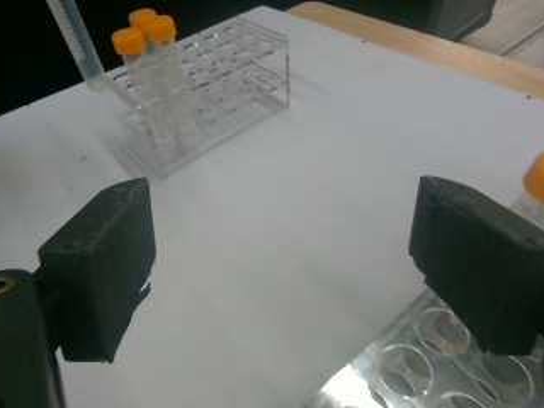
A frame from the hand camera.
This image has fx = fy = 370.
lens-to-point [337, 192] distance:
30cm
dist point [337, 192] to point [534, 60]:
195cm
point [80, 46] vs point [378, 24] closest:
point [80, 46]
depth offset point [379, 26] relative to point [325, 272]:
29cm
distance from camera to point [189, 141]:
34cm
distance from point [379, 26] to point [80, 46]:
44cm
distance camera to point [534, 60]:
174cm
